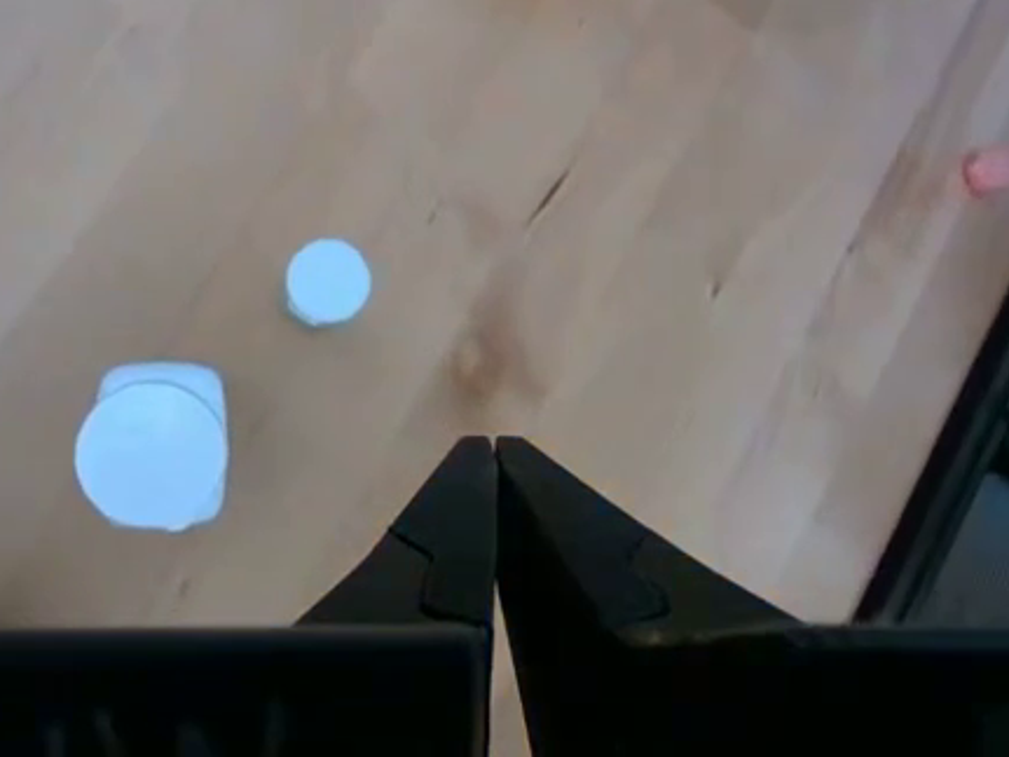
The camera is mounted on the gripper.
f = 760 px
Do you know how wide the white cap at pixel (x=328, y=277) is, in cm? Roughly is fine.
3 centimetres
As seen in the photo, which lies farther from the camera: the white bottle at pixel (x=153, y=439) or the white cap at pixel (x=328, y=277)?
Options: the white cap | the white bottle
the white cap
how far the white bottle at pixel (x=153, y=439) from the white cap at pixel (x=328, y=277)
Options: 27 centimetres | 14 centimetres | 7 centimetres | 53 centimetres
7 centimetres
